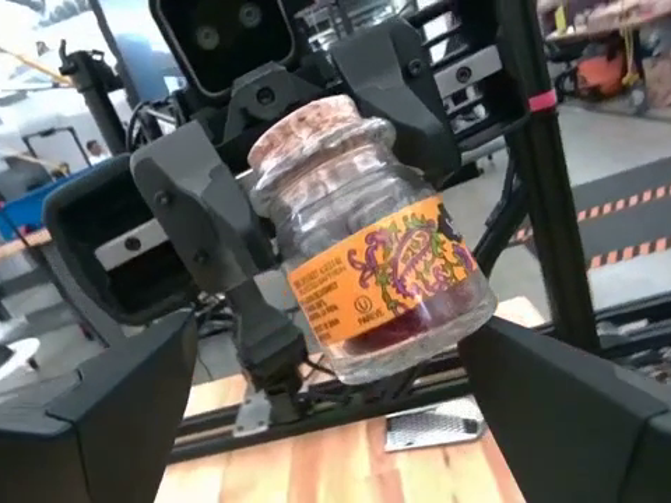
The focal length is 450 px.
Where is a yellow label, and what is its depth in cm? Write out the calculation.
Position in the image: (403, 259)
Endpoints: (305, 312), (456, 232)
Apparent size = √((456 - 305)² + (312 - 232)²) = 171 px
Actual size ≈ 3.8 cm
Distance from the camera = focal length · actual size / apparent size = 450 · 3.8 / 171 = 10.0 cm
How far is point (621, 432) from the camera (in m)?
0.060
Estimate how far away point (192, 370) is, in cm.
10.3
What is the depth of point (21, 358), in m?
1.767
